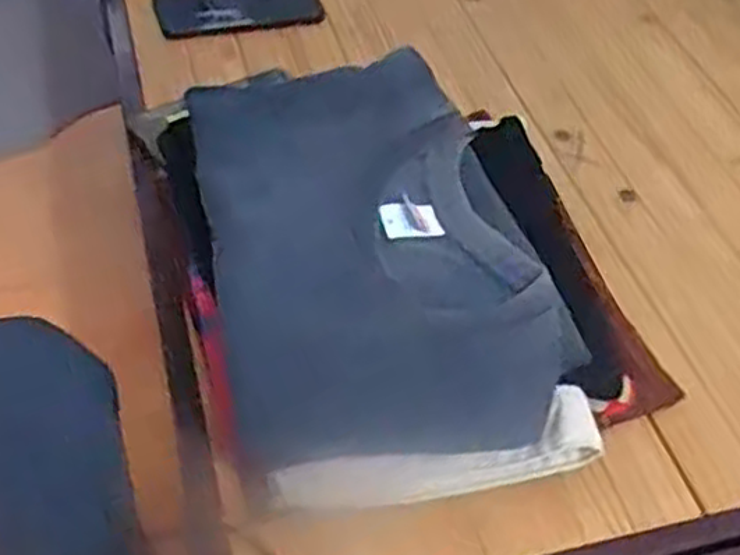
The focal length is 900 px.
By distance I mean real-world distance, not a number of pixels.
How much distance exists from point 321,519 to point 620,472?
201mm

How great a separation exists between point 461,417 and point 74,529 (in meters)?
0.249

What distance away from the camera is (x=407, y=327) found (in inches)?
22.08

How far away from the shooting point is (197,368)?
0.576 m

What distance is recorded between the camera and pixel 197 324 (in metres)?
0.579

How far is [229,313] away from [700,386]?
1.104 ft

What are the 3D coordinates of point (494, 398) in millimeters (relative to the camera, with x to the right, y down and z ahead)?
(74, 72, 539)

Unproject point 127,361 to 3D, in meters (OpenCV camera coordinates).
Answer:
(-0.293, 0.102, 1.091)

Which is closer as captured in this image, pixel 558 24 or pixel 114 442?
pixel 114 442

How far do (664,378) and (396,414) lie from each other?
0.687 feet

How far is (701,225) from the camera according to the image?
2.441 feet

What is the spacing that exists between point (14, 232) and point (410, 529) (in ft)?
2.490

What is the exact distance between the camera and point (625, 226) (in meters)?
0.766

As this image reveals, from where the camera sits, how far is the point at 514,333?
54.1cm

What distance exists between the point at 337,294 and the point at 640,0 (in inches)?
24.56

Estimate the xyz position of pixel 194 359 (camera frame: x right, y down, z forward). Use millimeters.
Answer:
(-113, 52, 579)

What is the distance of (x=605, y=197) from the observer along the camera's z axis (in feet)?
2.580

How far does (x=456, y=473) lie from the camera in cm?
55.4

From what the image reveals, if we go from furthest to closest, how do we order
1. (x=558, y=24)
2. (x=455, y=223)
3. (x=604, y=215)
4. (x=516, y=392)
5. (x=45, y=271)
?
(x=45, y=271), (x=558, y=24), (x=604, y=215), (x=455, y=223), (x=516, y=392)

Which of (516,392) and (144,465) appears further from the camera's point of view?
(144,465)

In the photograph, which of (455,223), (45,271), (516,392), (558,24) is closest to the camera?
(516,392)

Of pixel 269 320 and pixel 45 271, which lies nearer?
pixel 269 320

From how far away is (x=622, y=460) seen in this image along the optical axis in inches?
23.38
